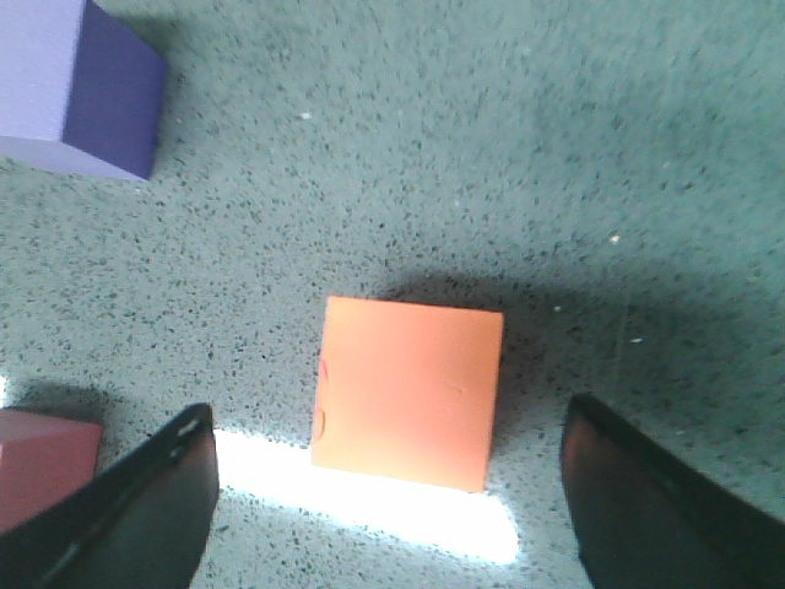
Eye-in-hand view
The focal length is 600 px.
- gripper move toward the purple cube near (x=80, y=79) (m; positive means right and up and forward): (-0.127, +0.061, +0.157)
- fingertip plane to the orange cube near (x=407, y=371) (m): 0.082
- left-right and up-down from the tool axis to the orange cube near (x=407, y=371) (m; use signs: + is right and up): (+0.003, -0.029)
